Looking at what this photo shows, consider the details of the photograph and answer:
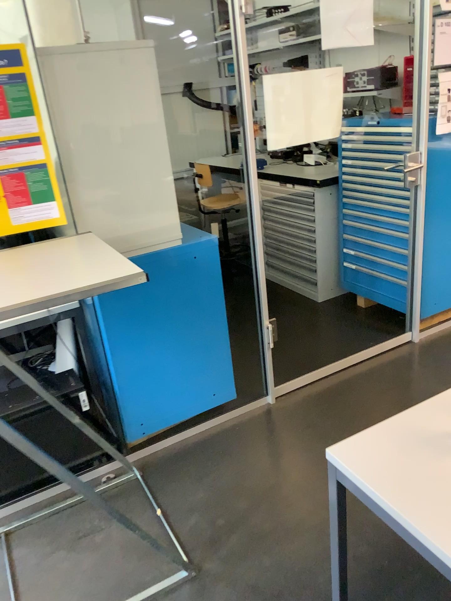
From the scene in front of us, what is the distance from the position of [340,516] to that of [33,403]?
1.49 m

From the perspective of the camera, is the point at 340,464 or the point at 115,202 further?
the point at 115,202

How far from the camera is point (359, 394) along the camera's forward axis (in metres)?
2.56

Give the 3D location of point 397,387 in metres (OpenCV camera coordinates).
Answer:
(0.89, 0.48, 2.56)

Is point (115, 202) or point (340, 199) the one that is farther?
point (340, 199)

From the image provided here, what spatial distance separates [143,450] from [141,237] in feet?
3.23

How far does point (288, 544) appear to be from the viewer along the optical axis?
1759 mm

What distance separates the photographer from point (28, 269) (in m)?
1.44

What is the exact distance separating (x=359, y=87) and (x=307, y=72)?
1.61m

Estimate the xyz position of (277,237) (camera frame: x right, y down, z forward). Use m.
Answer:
(0.41, -0.44, 3.86)

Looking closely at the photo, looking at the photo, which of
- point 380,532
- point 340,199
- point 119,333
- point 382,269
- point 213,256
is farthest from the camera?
point 340,199

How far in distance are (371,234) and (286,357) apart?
0.99 meters

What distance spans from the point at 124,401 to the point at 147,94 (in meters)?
1.29

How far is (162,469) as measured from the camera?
218 cm

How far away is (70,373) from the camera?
254 cm

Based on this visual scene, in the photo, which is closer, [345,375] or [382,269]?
[345,375]

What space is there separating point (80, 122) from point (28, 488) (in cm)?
150

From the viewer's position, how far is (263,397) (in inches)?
102

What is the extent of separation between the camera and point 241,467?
2150mm

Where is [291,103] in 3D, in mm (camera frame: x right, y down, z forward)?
(290, -826, 2162)

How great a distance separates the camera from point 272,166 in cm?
371

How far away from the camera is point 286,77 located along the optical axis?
213cm

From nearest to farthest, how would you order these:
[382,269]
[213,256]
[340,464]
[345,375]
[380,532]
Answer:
[340,464] < [380,532] < [213,256] < [345,375] < [382,269]
